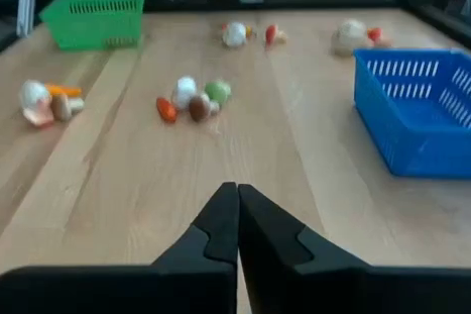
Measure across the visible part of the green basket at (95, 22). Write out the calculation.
Actual size ≈ 14.0 cm
Edge pixels: (48, 25), (141, 20)
Size in the image = √((141 − 48)² + (25 − 20)²) = 93 px
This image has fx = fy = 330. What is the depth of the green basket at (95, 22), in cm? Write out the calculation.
Depth = focal length × actual size ÷ size in the image = 330 × 14.0 ÷ 93 = 49.7 cm
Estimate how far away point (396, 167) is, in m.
0.267
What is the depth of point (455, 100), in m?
0.331
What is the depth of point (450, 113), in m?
0.334
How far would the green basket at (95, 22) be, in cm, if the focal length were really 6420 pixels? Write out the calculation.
Depth = focal length × actual size ÷ size in the image = 6420 × 14.0 ÷ 93 = 966.5 cm
